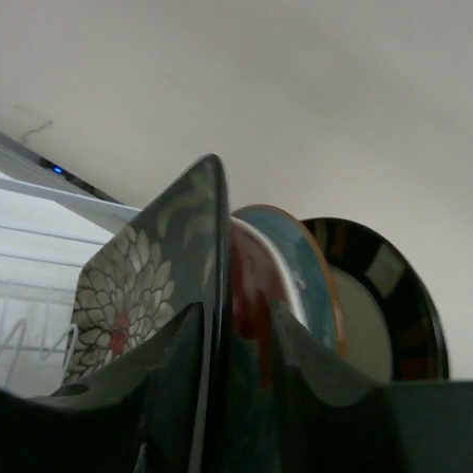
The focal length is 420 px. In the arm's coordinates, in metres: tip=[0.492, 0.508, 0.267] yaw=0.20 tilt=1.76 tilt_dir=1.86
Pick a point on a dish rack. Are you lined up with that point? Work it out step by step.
Dish rack: pixel (0, 245)
Spot straight below the gripper: (234, 311)
Gap right in the image ≈ -0.154 m
Gap up in the image ≈ 0.208 m
Image right, in the arm's axes = (cos(yaw), sin(yaw)) = (cos(0.20), sin(0.20)) = (0.980, 0.199)
Image up, in the arm's axes = (-sin(yaw), cos(yaw)) = (-0.199, 0.980)
Move = gap right × image right + gap up × image up = -0.154 × (0.980, 0.199) + 0.208 × (-0.199, 0.980) = (-0.192, 0.173) m
New position = tip + move = (0.492, 0.508) + (-0.192, 0.173) = (0.300, 0.681) m
Distance to move = √((-0.192)² + 0.173²) = 0.258 m
Lined up (within 0.02 m)? 0.258 ≥ 0.02, so no
